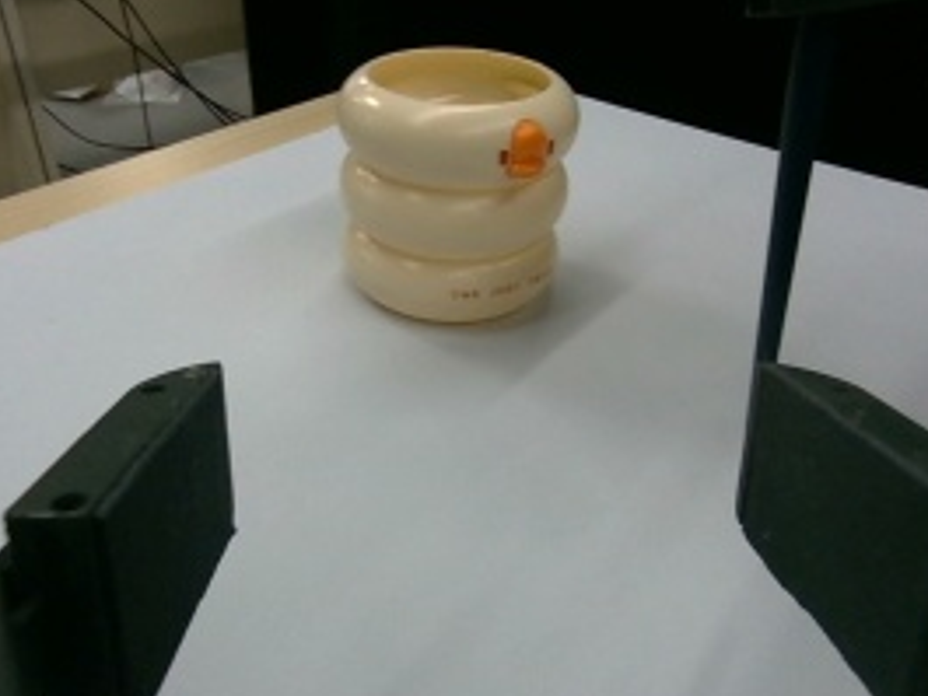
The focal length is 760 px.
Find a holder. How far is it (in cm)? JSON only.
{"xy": [456, 187], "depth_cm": 30.4}
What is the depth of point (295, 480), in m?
0.27
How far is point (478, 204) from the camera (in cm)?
30.9
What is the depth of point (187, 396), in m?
0.09
